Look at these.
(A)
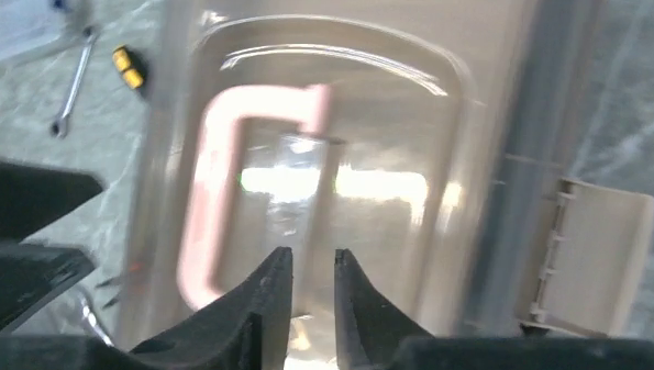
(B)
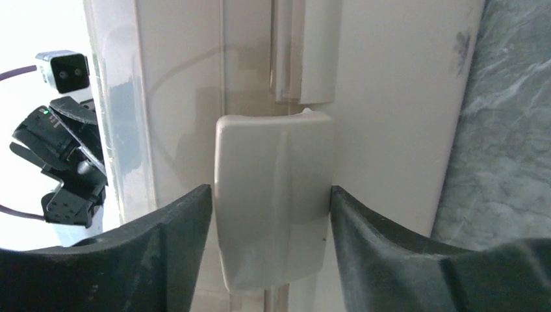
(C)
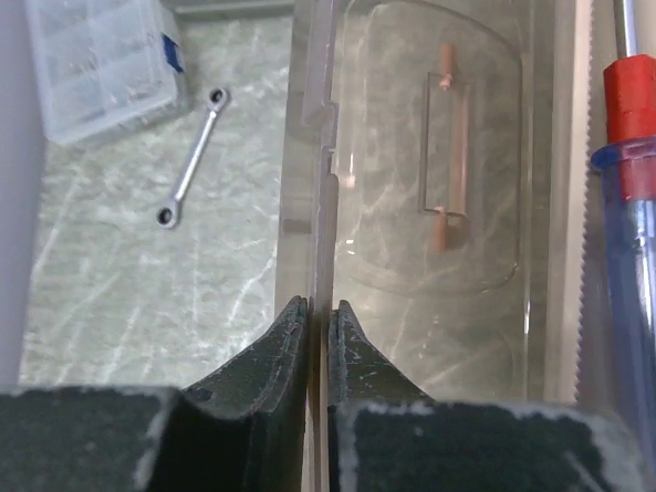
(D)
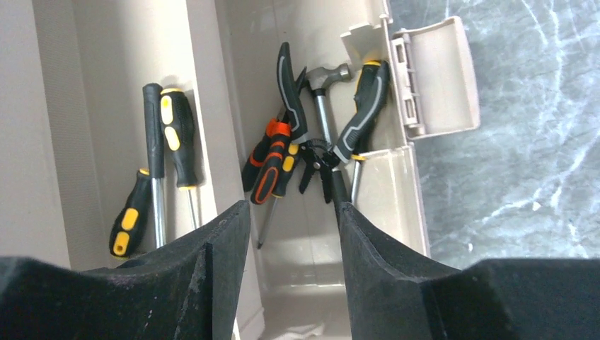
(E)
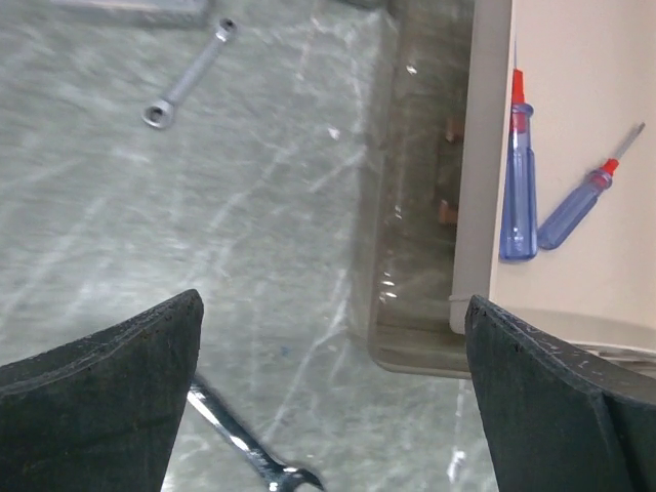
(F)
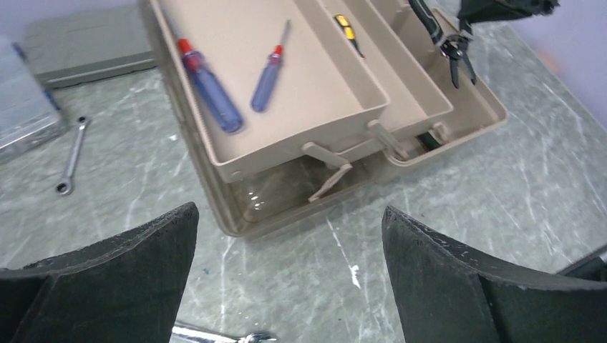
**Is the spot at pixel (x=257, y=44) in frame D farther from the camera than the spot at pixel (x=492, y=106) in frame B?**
Yep

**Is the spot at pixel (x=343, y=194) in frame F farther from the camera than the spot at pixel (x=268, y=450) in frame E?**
Yep

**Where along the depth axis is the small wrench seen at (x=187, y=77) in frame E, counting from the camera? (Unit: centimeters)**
43.0 cm

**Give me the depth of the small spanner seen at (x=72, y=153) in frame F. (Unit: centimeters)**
47.5 cm

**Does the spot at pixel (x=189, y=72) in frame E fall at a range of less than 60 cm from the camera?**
Yep

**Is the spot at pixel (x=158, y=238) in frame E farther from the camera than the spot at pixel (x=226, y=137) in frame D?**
Yep

